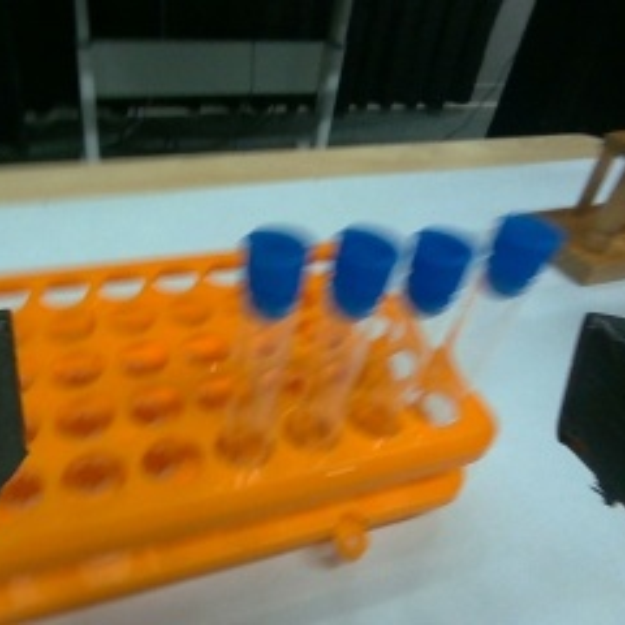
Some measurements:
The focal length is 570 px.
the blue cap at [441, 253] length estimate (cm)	2.2
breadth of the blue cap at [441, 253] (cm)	1.2
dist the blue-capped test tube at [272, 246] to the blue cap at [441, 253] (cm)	4.3
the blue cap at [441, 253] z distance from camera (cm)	14.0
